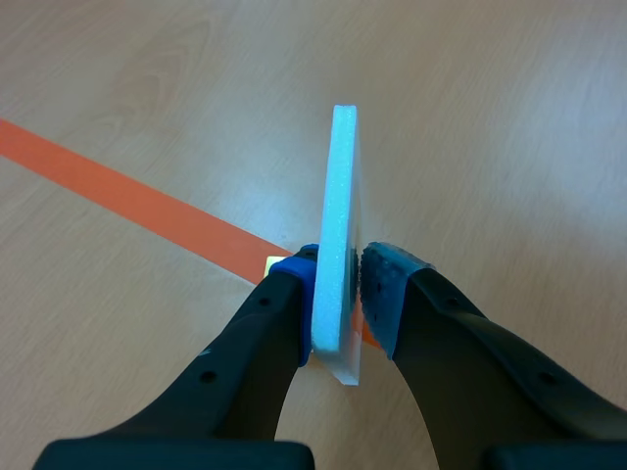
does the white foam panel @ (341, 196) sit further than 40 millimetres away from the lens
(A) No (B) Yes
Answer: (B)
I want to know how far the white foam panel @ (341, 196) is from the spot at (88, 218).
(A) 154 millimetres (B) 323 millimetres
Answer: (A)
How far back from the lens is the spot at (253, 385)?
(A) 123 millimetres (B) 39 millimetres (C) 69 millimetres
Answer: (C)
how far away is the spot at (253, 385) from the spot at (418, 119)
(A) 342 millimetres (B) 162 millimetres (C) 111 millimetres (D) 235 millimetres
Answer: (B)
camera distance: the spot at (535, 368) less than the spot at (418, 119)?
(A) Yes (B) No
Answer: (A)
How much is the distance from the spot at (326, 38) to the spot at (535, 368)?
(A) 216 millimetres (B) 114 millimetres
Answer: (A)
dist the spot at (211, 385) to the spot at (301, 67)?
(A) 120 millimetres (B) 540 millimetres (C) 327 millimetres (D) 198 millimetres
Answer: (D)
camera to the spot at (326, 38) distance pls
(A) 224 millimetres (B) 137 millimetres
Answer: (A)
